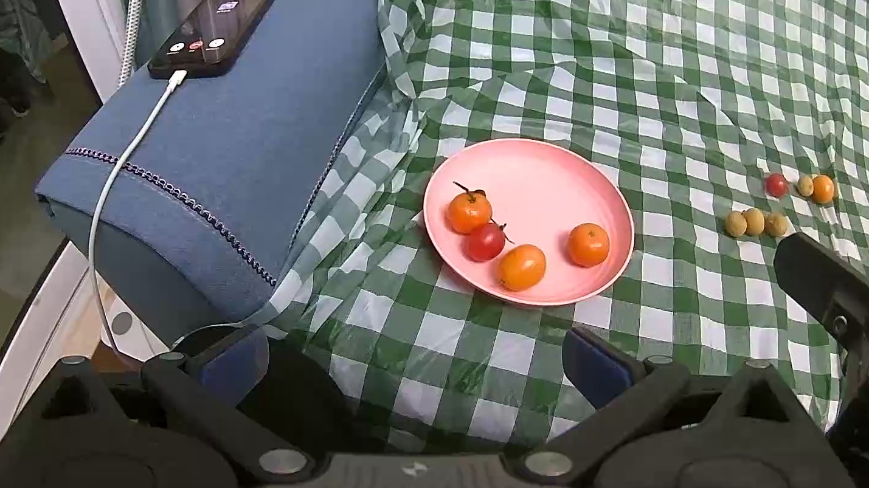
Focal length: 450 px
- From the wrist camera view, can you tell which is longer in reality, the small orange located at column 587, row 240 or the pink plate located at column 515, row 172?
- The pink plate.
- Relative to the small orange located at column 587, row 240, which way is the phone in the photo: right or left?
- Left.
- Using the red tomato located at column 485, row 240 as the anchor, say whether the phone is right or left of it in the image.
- Left.
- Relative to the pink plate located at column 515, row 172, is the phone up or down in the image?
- Up.
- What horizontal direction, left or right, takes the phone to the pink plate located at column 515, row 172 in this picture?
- Right.
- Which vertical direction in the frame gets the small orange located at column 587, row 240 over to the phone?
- Up.
